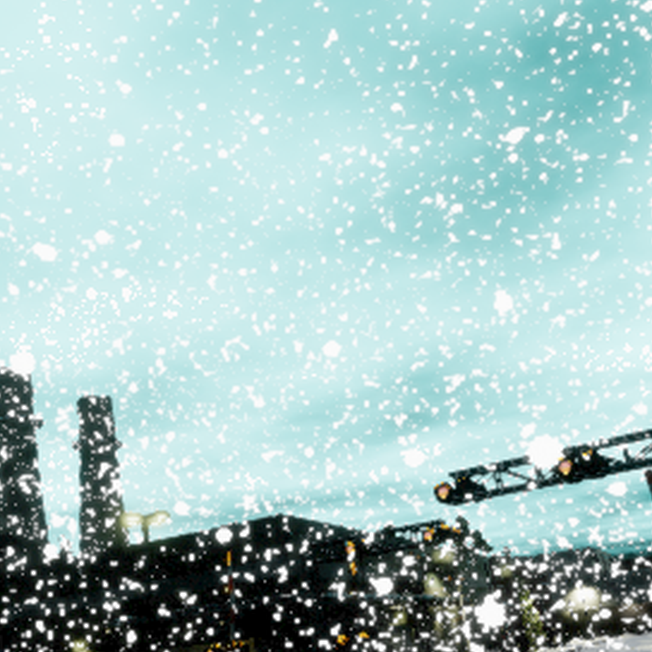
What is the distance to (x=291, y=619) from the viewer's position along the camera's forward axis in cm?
3996

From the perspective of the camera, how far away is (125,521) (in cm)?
3262

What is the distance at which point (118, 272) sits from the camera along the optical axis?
13782mm

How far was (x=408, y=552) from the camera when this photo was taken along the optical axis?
60.0 meters

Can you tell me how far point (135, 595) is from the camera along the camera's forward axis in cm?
4488

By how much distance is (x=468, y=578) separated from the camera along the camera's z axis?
72.8m

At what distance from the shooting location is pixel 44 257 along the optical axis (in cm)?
568
